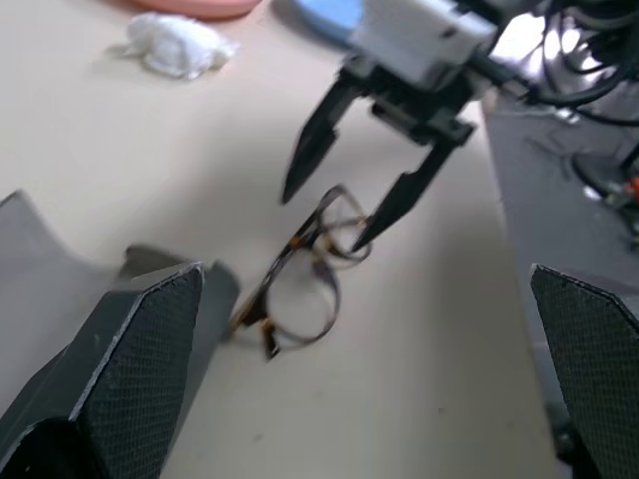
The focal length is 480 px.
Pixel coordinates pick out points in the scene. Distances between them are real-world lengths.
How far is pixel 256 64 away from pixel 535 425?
0.37 metres

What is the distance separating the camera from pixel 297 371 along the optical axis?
0.23 m

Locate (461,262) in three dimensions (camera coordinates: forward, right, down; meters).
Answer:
(0.313, 0.094, 0.015)

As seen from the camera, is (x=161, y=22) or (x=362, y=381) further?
(x=161, y=22)

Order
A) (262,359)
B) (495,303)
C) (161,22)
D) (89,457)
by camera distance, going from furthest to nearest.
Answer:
(161,22), (495,303), (262,359), (89,457)

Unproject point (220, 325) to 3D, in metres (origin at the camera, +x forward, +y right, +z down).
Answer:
(0.223, -0.046, 0.041)

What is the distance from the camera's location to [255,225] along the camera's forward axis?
292mm

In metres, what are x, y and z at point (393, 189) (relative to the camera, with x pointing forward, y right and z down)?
(0.263, 0.041, -0.028)

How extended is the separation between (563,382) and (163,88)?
0.37 metres

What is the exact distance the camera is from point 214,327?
0.22 m

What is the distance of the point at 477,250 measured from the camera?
12.81 inches

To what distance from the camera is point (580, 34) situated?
0.32 metres

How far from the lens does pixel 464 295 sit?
29.1 cm

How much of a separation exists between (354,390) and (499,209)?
0.21m

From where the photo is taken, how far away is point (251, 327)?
24.1 cm

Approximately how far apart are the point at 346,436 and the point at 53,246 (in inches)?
6.88

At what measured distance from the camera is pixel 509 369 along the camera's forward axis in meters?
0.26

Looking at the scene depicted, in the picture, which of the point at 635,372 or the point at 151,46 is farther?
the point at 151,46

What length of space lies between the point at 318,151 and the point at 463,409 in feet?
0.52

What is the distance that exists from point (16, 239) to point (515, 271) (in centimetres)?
29.9

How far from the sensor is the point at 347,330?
0.834 ft

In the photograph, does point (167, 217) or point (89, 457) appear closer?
point (89, 457)

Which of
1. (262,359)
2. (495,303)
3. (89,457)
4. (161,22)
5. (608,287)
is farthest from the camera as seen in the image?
(161,22)
